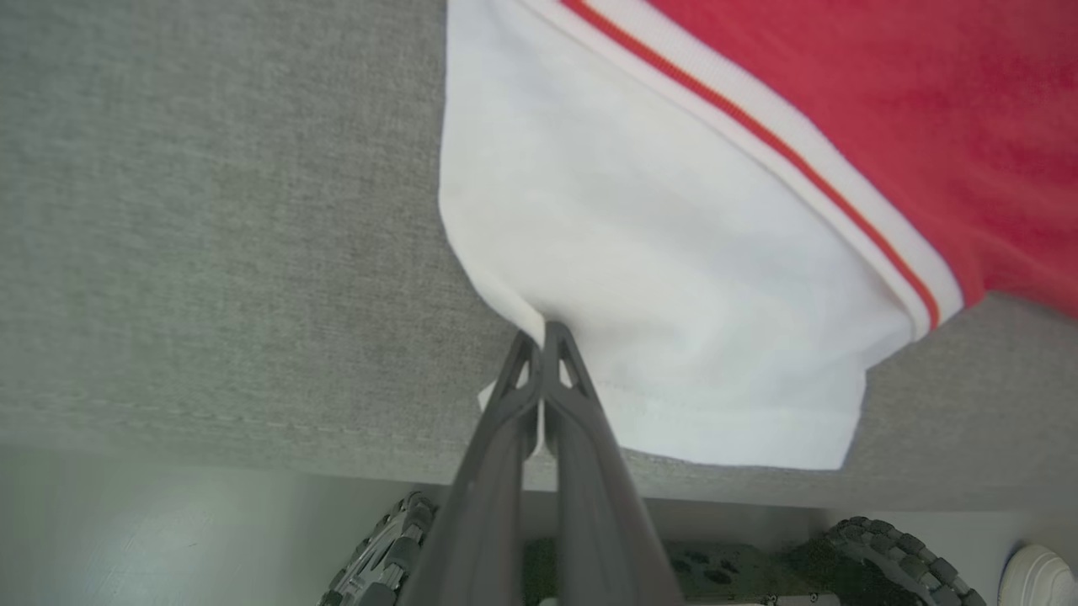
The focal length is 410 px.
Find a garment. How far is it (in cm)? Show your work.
Position in the image: (657, 224)
Opposite edges: (536, 337), (787, 100)
Apparent size = √((787 − 536)² + (337 − 100)²) = 345 px
Real size ≈ 8.2 cm
Distance from the camera = focal length × real size ÷ apparent size = 410 × 8.2 ÷ 345 = 9.7 cm
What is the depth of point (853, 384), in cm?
12.1
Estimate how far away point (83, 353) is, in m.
0.10
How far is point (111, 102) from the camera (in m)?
0.08
